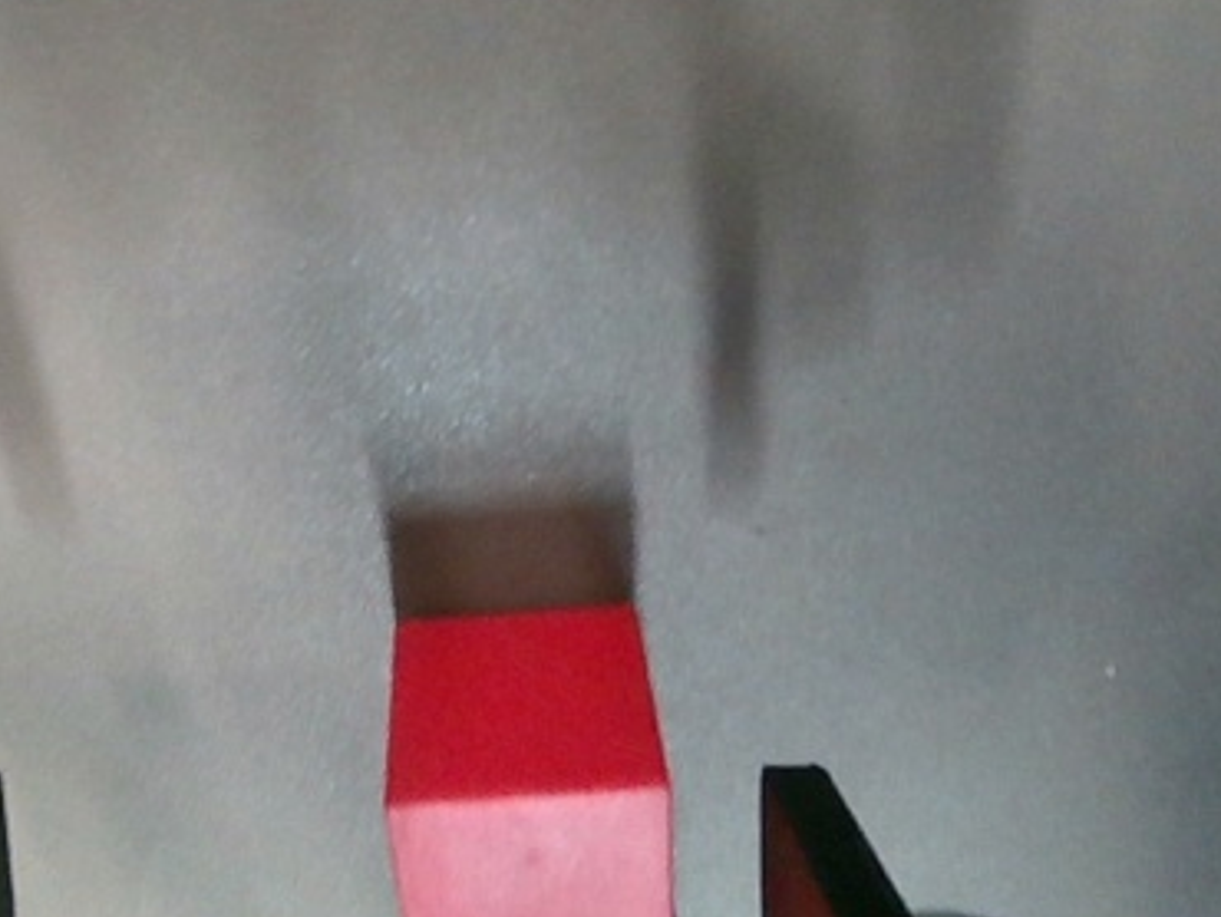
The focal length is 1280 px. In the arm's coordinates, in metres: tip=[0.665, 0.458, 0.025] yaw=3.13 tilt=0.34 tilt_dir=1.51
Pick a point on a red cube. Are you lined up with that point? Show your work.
Red cube: at (529, 796)
Spot straight below the gripper: (385, 789)
Offset right in the image ≈ 0.018 m
Offset up in the image ≈ 0.008 m
Image right, in the arm's axes = (cos(yaw), sin(yaw)) = (cos(3.13), sin(3.13)) = (-1.000, 0.012)
Image up, in the arm's axes = (-sin(yaw), cos(yaw)) = (-0.012, -1.000)
Move = offset right × image right + offset up × image up = 0.018 × (-1.000, 0.012) + 0.008 × (-0.012, -1.000) = (-0.018, -0.008) m
New position = tip + move = (0.665, 0.458) + (-0.018, -0.008) = (0.647, 0.450) m
Length of the move = √((-0.018)² + (-0.008)²) = 0.01970 m
Lined up (within 0.02 m)? 0.01970 < 0.02, so yes
